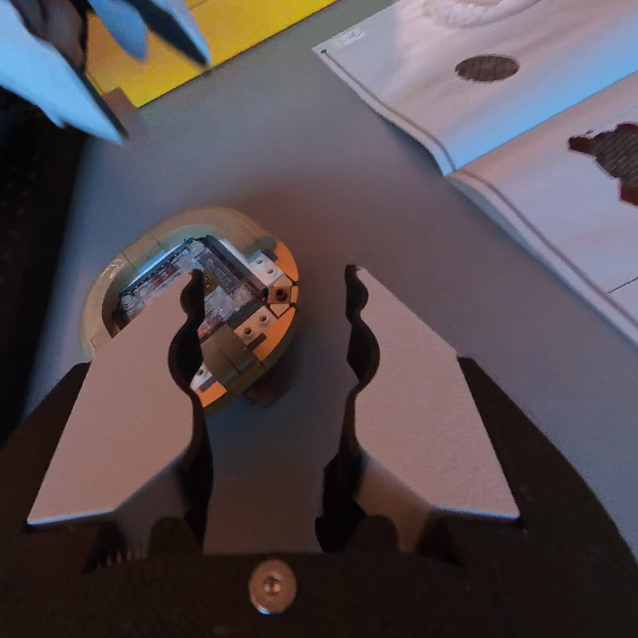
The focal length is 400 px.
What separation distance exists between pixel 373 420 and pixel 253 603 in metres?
0.038

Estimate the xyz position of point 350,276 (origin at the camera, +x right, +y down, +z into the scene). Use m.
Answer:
(0.009, -0.013, 0.128)

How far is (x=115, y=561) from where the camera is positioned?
6.3cm

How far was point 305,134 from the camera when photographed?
0.279 m

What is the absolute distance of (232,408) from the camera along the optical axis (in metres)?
0.192

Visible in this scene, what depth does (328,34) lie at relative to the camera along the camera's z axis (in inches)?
13.21

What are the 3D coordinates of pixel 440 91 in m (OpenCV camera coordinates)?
(0.075, -0.145, 0.261)

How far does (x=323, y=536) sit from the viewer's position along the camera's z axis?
0.519ft

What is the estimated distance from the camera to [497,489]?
0.069 m

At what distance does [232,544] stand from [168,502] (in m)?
0.113

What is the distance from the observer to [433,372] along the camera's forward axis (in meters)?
0.092

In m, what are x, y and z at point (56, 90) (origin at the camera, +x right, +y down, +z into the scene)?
(-0.088, -0.076, 0.124)

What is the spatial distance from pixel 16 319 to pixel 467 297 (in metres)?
0.257

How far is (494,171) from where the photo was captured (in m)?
0.219

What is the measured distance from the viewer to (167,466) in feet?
0.220

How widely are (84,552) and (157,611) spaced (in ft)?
0.053

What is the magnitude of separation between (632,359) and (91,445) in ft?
0.613
